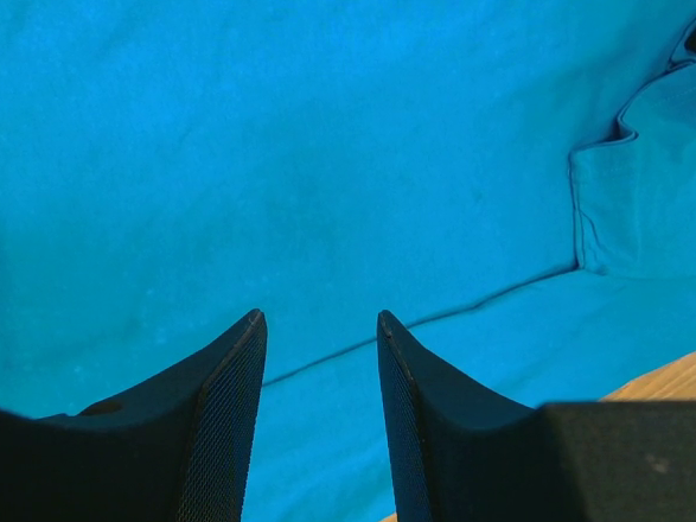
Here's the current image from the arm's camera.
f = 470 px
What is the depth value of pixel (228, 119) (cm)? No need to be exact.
I'd say 22 centimeters.
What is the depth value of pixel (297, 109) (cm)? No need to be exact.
I'd say 23 centimeters.
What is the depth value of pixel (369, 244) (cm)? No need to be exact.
I'd say 25 centimeters.
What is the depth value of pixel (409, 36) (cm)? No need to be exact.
I'd say 24 centimeters.
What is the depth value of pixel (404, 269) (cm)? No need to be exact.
I'd say 26 centimeters.
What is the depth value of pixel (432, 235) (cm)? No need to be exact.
I'd say 26 centimeters.
